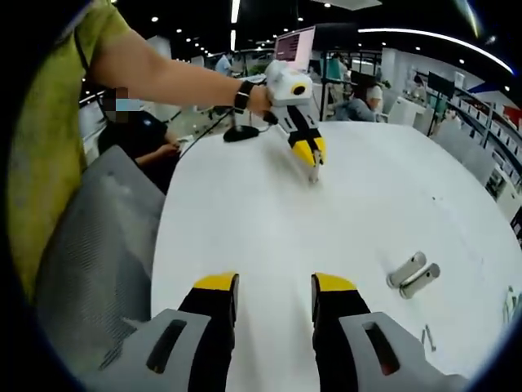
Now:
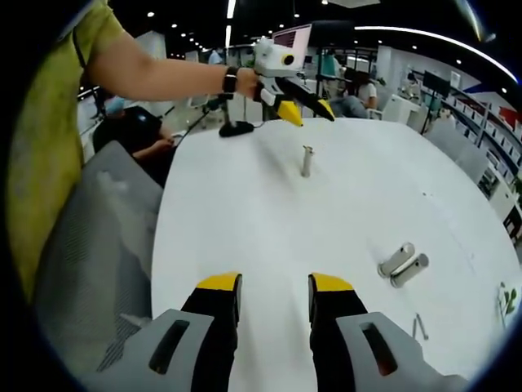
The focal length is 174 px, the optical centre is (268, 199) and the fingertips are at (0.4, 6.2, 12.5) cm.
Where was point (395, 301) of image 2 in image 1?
[404, 312]
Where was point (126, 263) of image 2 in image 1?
[129, 265]
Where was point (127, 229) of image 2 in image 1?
[130, 232]
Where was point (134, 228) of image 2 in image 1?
[137, 231]
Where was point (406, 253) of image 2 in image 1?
[417, 263]
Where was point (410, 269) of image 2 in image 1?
[421, 279]
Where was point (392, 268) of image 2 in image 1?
[402, 278]
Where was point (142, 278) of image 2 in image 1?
[144, 280]
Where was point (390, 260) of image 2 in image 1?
[400, 270]
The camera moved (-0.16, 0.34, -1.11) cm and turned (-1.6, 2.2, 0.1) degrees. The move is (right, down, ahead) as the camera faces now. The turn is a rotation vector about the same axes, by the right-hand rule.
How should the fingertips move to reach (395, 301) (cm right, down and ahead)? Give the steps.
Same point in image 1: (404, 312)
Lens distortion: too large to triangulate
Estimated depth ≈ 15.6 cm
Right of the camera ≈ 17.3 cm
Down from the camera ≈ 13.8 cm
Offset = (right, down, depth) - fingertips = (17.3, 13.8, 15.6) - (0.4, 6.2, 12.5) = (16.9, 7.6, 3.1) cm
Between the fingers? no
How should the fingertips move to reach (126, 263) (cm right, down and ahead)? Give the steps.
Same point in image 1: (129, 265)
Lens distortion: too large to triangulate
Estimated depth ≈ 18.3 cm
Right of the camera ≈ -21.4 cm
Down from the camera ≈ 9.6 cm
Offset = (right, down, depth) - fingertips = (-21.4, 9.6, 18.3) - (0.4, 6.2, 12.5) = (-21.8, 3.4, 5.8) cm
Between the fingers? no
